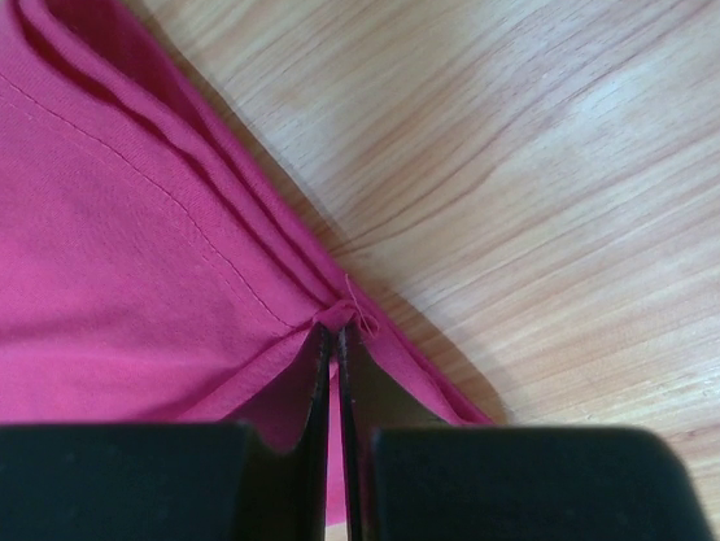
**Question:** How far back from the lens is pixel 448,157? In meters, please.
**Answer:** About 0.123 meters

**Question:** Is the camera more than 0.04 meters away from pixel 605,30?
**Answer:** Yes

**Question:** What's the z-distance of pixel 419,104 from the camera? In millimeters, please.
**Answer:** About 116 millimeters

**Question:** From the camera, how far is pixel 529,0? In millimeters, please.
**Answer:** About 102 millimeters

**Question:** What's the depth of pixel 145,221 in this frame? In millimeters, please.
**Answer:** About 138 millimeters

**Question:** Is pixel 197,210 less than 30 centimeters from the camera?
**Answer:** Yes

